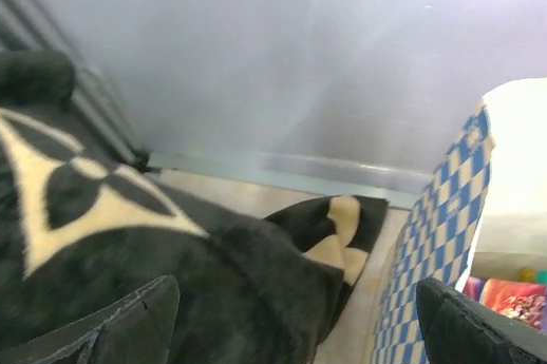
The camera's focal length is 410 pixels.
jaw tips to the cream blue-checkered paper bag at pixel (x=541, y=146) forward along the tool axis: 90 mm.
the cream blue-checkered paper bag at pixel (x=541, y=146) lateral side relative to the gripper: Right.
